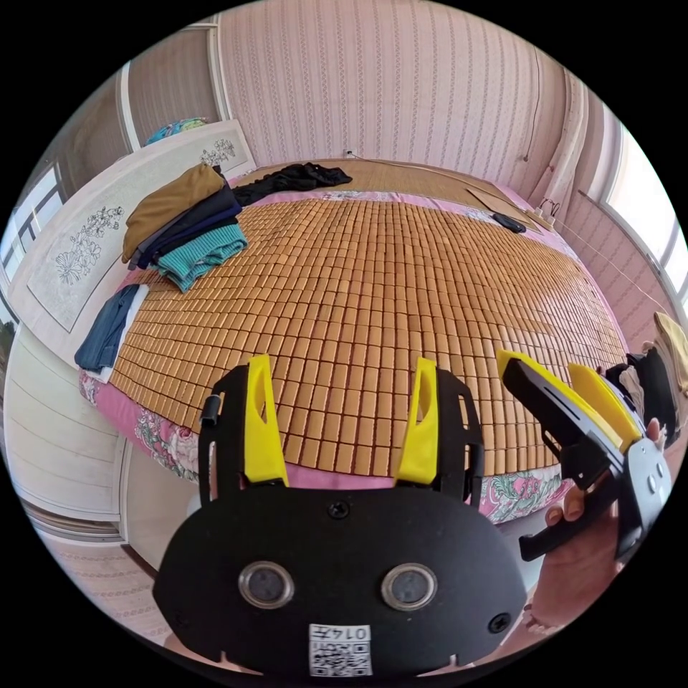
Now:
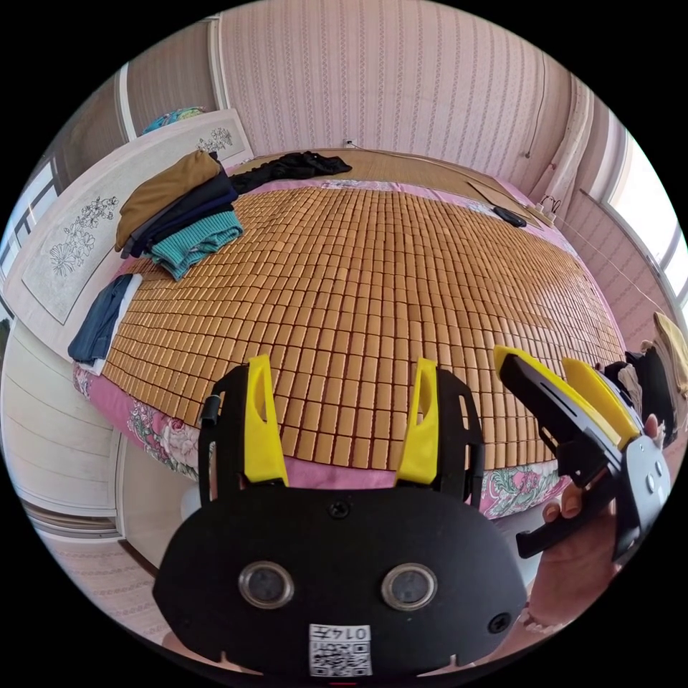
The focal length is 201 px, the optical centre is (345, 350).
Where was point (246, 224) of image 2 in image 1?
[251, 237]
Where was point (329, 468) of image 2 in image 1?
[332, 475]
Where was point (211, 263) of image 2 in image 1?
[216, 275]
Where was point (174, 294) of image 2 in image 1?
[181, 306]
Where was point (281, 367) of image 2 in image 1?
[285, 377]
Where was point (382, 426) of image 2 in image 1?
[383, 433]
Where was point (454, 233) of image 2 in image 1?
[453, 243]
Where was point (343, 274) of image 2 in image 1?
[345, 286]
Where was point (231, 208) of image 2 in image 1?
[236, 221]
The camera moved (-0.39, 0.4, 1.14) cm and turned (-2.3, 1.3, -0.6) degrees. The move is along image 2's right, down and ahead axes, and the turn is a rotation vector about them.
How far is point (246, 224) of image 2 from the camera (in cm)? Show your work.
Same point in image 1: (251, 237)
Lens distortion: too large to triangulate
Estimated depth ≈ 49.4 cm
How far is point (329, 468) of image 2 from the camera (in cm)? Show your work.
Same point in image 1: (332, 475)
Lens distortion: too large to triangulate
Estimated depth ≈ 22.5 cm
